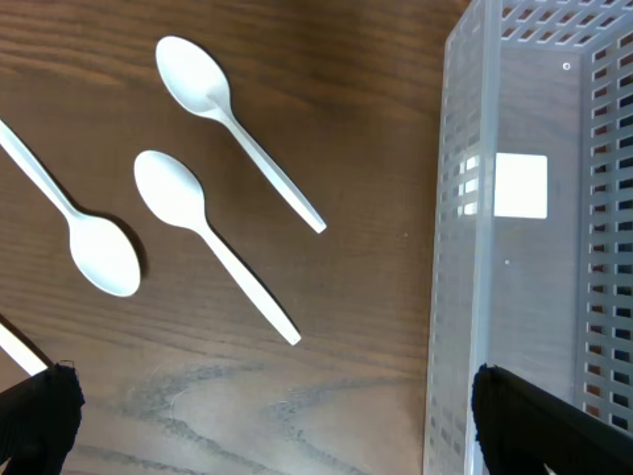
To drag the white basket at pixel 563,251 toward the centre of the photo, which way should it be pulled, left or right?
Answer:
left
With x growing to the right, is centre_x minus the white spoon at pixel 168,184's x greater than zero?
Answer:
yes
